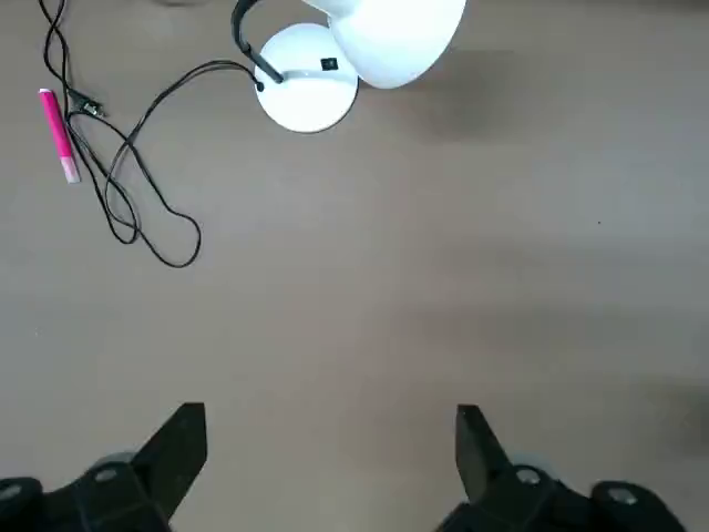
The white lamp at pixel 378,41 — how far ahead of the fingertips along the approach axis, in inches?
Approx. 6.7 inches.
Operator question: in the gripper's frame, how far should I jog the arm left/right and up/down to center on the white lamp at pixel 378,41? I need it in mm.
It's 21 millimeters right and 193 millimeters up.
